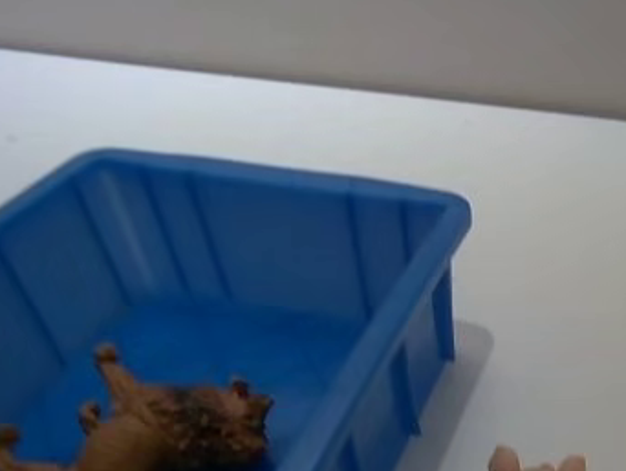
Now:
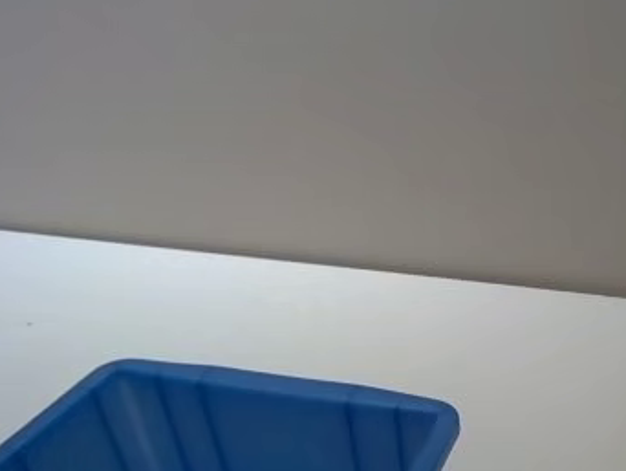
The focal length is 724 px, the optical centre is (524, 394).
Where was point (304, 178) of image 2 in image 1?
out of view
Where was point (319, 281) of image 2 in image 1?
[323, 104]
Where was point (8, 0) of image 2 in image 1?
out of view
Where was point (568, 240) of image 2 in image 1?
[593, 59]
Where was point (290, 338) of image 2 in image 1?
[292, 159]
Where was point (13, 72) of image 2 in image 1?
out of view
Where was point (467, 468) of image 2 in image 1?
[480, 286]
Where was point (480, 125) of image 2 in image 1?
out of view
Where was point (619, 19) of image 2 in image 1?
out of view
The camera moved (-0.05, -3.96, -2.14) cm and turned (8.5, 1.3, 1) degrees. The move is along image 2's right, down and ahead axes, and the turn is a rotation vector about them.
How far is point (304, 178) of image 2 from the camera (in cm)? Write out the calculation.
Same point in image 1: out of view, so can't triangulate
Estimated depth ~ 56.0 cm
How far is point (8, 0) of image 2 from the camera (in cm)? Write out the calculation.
Same point in image 1: out of view, so can't triangulate
Estimated depth ~ 52.4 cm
